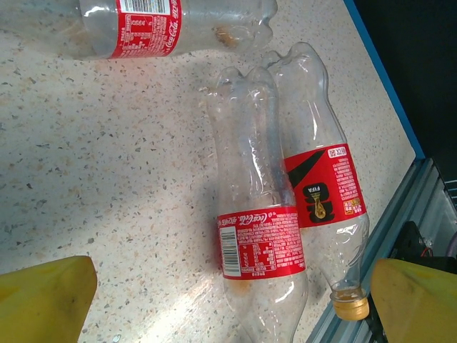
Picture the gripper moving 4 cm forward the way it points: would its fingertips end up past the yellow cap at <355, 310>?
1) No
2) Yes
1)
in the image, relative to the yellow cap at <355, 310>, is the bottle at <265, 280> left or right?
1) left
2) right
1)
